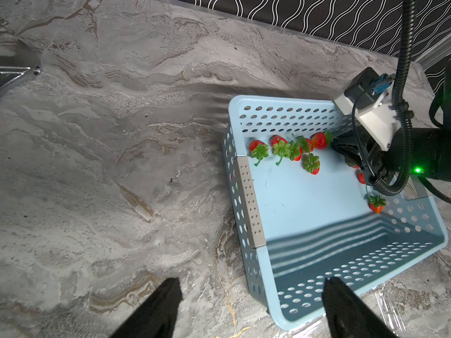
Q: Give the lateral move that would center the gripper on the small red strawberry at (x=376, y=201). Reply in plain English.
A: 21cm right.
Q: hmm, the blue basket at (x=312, y=234)... left of my hand or right? Reply in plain English.
A: Right, as far as I can tell.
Q: Tell me whether the jaws would still fall short of the blue basket at (x=312, y=234) once pushed 30cm along their axis. (yes/no)
A: no
Q: Tell me whether the jaws would still fall short of the small red strawberry at (x=376, y=201) once pushed 18cm along their axis. (yes/no)
A: yes
